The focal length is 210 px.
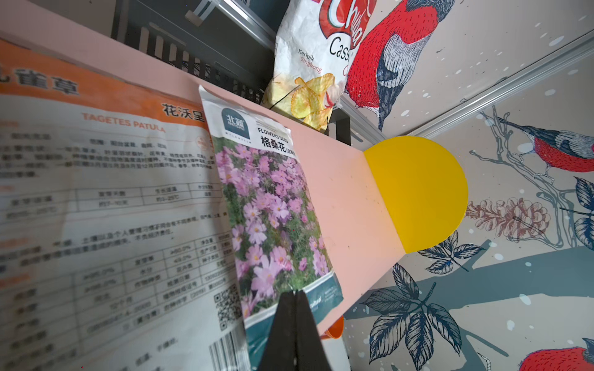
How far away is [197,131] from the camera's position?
0.450ft

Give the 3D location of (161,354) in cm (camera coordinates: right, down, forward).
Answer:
(-5.2, 6.4, 8.2)

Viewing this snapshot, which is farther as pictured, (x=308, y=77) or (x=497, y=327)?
(x=497, y=327)

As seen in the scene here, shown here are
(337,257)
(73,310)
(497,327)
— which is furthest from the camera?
(497,327)

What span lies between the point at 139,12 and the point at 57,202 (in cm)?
22.6

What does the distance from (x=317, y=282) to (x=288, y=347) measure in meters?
0.102

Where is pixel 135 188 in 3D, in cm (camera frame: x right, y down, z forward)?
(-7.4, 0.3, 9.8)

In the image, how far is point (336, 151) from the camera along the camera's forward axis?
0.325m

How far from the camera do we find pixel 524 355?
53.7 centimetres

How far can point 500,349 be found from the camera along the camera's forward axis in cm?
56.5

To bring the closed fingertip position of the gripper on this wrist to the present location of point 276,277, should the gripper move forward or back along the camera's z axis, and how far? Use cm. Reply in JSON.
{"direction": "forward", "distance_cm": 3.6}

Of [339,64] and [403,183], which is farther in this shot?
[403,183]

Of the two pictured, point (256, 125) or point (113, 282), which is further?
point (256, 125)

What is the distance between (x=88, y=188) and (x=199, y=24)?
23.0 cm

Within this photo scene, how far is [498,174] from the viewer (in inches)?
23.67

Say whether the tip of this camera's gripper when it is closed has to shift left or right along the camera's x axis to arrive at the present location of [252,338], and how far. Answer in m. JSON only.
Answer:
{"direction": "left", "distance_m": 0.021}

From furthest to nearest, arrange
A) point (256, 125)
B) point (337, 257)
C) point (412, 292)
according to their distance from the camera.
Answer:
point (412, 292) → point (337, 257) → point (256, 125)

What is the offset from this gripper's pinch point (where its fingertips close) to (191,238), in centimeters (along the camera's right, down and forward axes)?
(-5.2, -2.3, 1.2)

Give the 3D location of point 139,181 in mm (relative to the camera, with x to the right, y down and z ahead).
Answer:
(-74, 0, 100)

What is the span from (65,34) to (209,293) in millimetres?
144

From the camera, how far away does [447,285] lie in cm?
65.1

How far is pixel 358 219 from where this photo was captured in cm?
28.5

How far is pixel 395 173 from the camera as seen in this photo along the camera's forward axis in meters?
0.397

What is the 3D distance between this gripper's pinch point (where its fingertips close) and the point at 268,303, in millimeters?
32

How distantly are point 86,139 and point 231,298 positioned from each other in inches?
3.83

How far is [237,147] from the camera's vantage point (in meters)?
0.152

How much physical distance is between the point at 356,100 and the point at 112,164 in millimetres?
547
